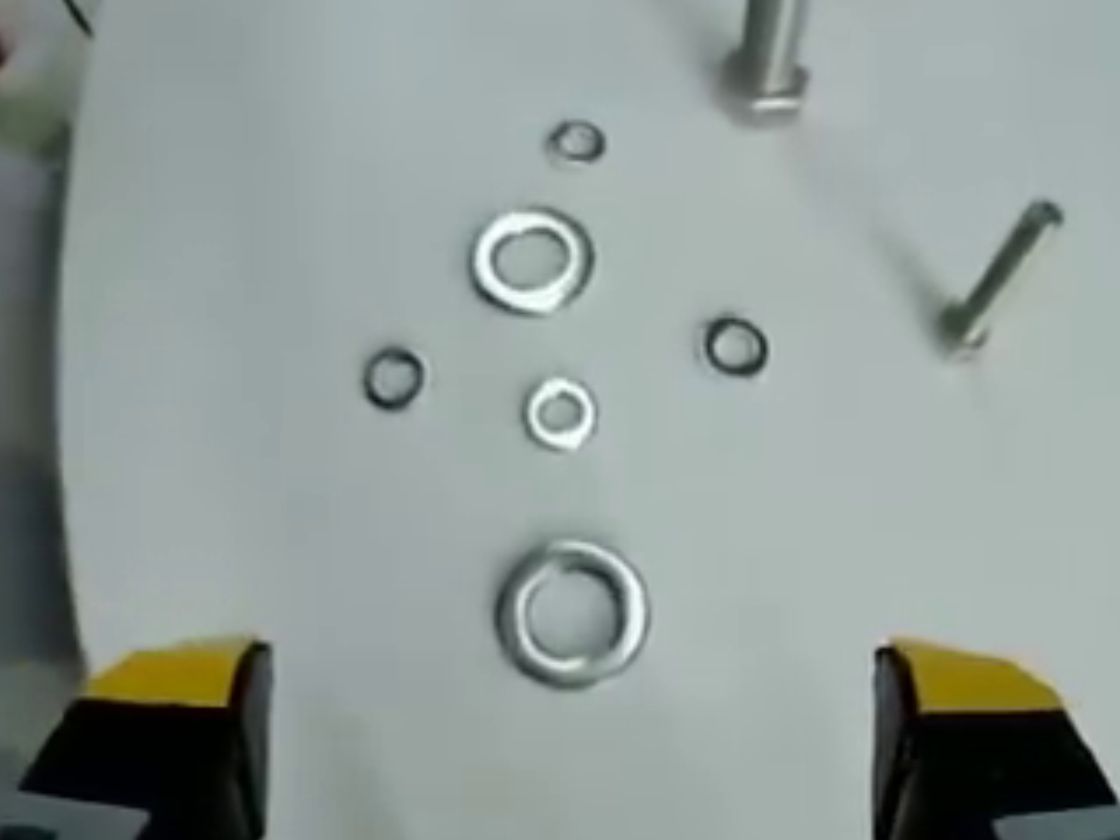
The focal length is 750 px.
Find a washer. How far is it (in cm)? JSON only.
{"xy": [561, 558], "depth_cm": 16.8}
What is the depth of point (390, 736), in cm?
15.0
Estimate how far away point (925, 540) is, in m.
0.16
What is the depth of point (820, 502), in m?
0.17
